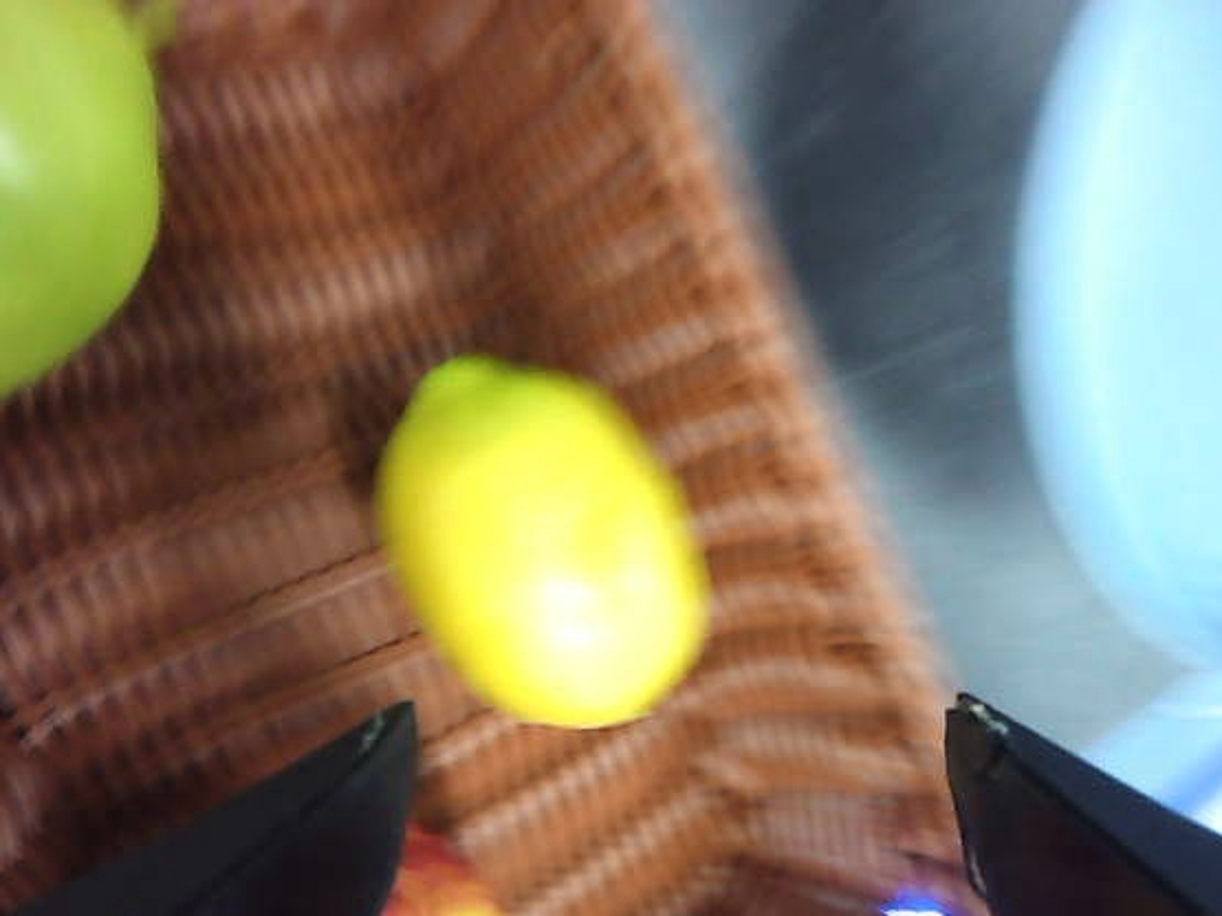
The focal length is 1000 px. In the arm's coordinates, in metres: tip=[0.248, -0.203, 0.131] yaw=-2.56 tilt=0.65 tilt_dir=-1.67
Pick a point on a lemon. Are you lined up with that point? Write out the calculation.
Lemon: at (542, 544)
Spot straight below the gripper: (539, 714)
Gap right in the picture: about -0.004 m
Gap up in the picture: about 0.030 m
Picture right, in the arm's axes = (cos(yaw), sin(yaw)) = (cos(-2.56), sin(-2.56)) = (-0.836, -0.549)
Picture up, in the arm's axes = (-sin(yaw), cos(yaw)) = (0.549, -0.836)
Move = gap right * picture right + gap up * picture up = -0.004 * (-0.836, -0.549) + 0.030 * (0.549, -0.836) = (0.020, -0.023) m
New position = tip + move = (0.248, -0.203) + (0.020, -0.023) = (0.268, -0.226) m
Length of the move = sqrt(0.020^2 + (-0.023)^2) = 0.030 m
Lined up (within 0.02 m)? 0.030 >= 0.02, so no
